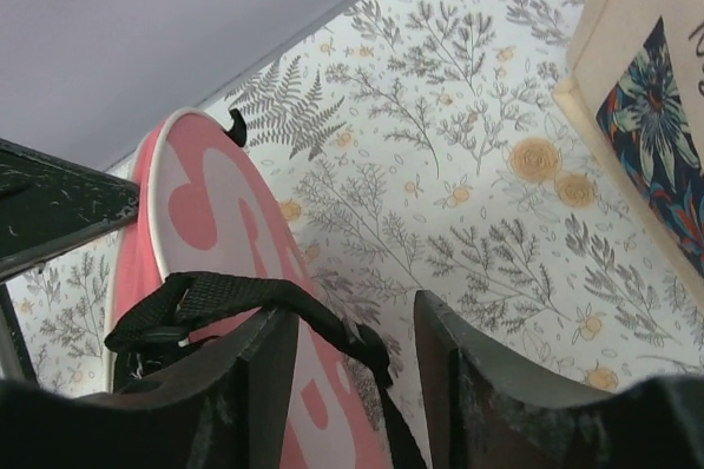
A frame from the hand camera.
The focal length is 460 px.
(1) Were the black strap located at x=195, y=299 dragged directly toward the gripper, would it drift left or right in this view?
Solution: right
(2) Suppose I mirror this picture across its horizontal axis. Would the pink fabric located at x=214, y=217 then appear on the left or right?
Solution: left
